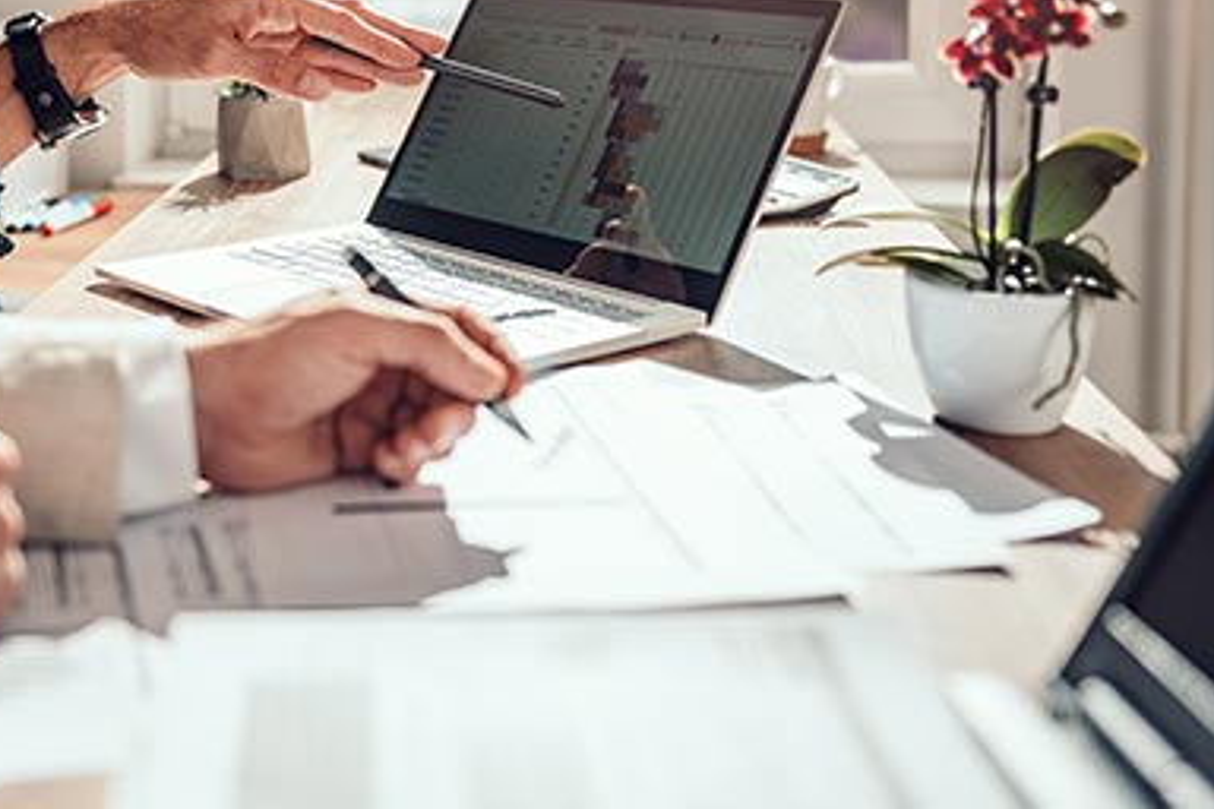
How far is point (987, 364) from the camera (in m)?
1.082
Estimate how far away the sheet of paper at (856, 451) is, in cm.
99.9
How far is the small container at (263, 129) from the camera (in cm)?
189.0
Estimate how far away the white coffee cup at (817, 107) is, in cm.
207.8
